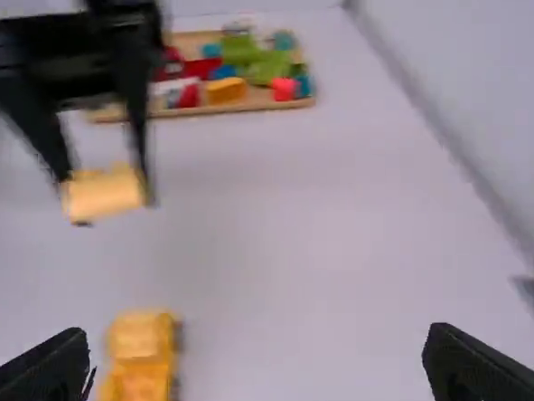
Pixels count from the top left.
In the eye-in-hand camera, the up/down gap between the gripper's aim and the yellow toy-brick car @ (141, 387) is 176 millimeters down.
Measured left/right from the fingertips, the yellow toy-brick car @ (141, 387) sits 94 millimeters left.
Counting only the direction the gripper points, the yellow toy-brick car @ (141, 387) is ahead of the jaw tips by 125 millimeters.
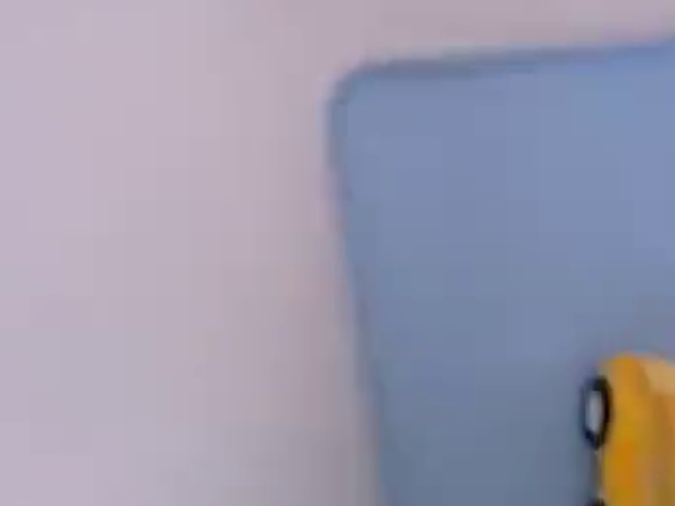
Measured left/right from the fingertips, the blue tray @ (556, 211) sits 113 millimeters right.
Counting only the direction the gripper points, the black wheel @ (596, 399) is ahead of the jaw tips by 174 millimeters.
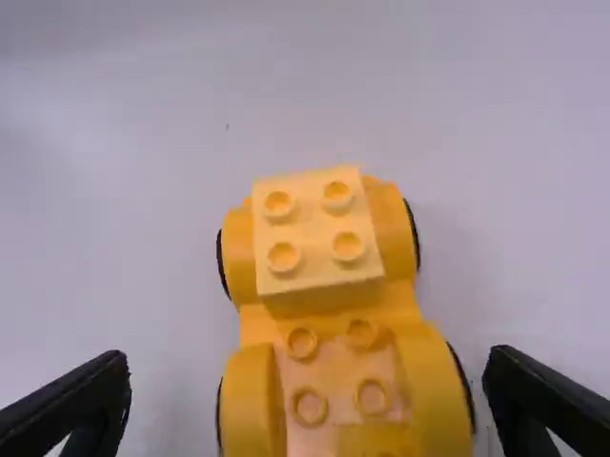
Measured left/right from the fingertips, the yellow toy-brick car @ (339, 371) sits 8 millimeters right.
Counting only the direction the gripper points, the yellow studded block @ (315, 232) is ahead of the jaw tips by 18 millimeters.
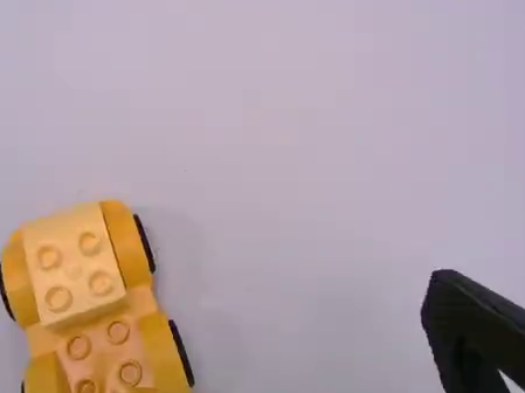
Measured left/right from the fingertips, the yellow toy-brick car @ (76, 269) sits 50 millimeters left.
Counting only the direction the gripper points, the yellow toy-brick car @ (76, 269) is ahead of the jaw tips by 62 millimeters.
